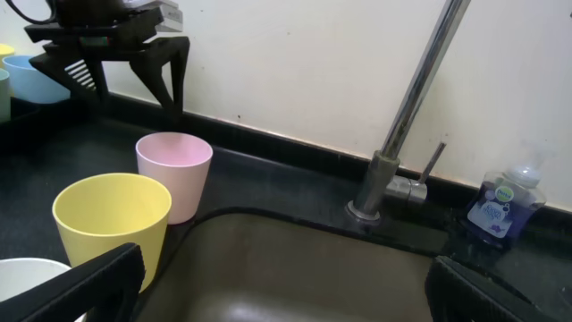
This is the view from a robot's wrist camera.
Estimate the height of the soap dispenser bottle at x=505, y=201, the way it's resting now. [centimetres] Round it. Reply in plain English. Its top is 11 cm up.
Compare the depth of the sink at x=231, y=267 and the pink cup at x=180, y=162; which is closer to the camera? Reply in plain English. The nearer one is the sink.
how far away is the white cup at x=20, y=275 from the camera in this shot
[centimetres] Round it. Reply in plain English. About 23 cm from the camera.
